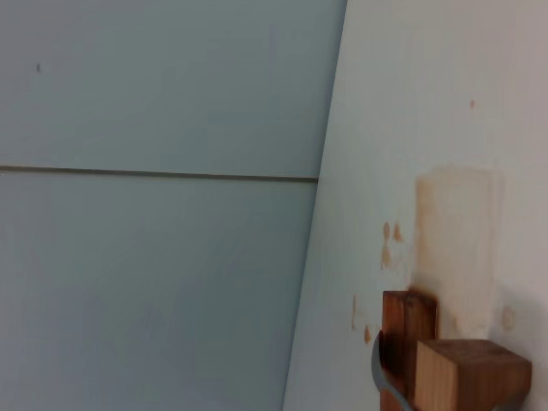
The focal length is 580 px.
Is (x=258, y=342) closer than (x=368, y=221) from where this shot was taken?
No

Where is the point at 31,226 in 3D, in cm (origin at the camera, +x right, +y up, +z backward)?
(-19.7, -1.7, -47.9)

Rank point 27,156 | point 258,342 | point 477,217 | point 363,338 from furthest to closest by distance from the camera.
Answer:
1. point 258,342
2. point 27,156
3. point 363,338
4. point 477,217

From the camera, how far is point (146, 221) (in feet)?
1.626

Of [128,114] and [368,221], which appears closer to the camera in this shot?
[368,221]

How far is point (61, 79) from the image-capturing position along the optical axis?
0.449 metres

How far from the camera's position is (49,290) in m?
0.498

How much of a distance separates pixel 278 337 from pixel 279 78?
24.2 centimetres

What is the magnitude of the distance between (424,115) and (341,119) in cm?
15.1

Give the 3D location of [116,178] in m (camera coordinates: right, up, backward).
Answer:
(-0.128, 0.022, -0.479)

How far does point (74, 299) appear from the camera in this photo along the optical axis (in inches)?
19.86

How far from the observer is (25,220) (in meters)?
0.477

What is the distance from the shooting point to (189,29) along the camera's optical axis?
17.95 inches

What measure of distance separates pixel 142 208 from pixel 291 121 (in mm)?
145

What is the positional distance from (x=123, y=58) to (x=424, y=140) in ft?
0.845

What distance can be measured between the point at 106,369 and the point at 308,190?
0.240m

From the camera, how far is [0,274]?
19.11 inches

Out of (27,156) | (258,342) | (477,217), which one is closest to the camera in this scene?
(477,217)

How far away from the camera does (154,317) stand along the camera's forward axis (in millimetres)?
523

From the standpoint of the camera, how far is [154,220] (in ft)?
1.628

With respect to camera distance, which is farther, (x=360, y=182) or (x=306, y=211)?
(x=306, y=211)

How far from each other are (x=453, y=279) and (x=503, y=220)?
0.152ft

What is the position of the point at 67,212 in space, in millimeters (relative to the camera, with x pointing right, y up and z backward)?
(-169, -5, -481)
